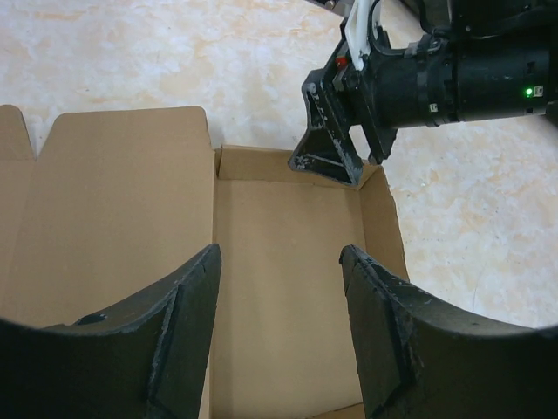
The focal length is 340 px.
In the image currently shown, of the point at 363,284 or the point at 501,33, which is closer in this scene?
the point at 363,284

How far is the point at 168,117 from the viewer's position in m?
0.350

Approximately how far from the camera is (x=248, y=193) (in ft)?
1.302

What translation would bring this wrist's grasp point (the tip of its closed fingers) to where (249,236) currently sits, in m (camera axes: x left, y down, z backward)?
(0.038, 0.011, -0.229)

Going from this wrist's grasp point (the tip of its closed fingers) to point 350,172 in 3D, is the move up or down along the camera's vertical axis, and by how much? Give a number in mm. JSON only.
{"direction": "up", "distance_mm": 50}

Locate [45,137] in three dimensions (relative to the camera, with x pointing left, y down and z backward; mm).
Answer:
(254, -77, -359)

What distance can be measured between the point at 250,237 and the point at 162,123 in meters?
0.151

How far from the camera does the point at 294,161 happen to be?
326 millimetres

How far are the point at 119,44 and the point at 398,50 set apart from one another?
13.93 inches

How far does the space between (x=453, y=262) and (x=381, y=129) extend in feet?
0.859

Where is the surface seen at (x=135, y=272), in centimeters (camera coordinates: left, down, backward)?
(12.6, 5.3, -28.8)

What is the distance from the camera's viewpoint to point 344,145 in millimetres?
266

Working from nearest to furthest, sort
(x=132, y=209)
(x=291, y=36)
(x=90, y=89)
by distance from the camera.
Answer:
(x=132, y=209) → (x=90, y=89) → (x=291, y=36)

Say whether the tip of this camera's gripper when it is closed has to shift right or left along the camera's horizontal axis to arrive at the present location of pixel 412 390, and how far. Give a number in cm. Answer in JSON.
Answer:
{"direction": "right", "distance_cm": 2.6}

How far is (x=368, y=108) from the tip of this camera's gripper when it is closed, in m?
0.143

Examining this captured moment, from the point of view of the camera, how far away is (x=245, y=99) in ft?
1.460

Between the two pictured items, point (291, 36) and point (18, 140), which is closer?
point (18, 140)

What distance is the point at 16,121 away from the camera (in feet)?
1.162

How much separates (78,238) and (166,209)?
0.252 ft

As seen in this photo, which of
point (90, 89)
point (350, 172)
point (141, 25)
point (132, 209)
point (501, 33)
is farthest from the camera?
point (141, 25)

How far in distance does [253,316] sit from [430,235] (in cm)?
25.3

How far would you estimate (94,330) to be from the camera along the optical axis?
0.061 meters

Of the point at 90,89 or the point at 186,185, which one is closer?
the point at 186,185

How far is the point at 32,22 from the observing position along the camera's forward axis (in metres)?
0.406

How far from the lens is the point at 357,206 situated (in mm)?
429

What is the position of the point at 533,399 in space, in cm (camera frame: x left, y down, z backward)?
(-3.1, 2.3, -4.2)

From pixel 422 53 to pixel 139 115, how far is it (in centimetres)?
26.9
